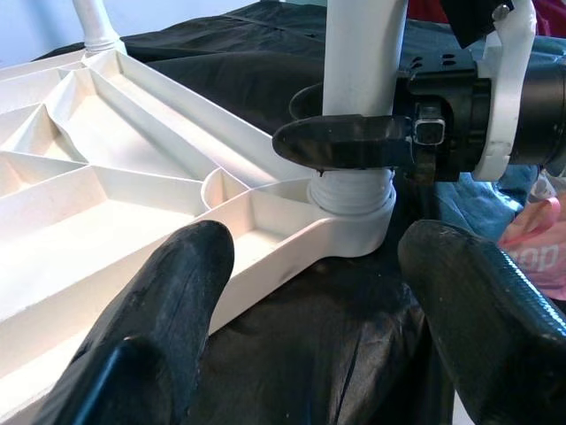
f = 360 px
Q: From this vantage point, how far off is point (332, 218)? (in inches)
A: 8.1 inches
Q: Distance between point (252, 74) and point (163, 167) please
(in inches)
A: 6.9 inches
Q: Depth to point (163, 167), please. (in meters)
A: 0.288 meters
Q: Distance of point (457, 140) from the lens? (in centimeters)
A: 16.6 centimeters
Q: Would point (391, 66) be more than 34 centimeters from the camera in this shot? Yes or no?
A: no
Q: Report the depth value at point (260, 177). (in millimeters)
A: 272 millimeters
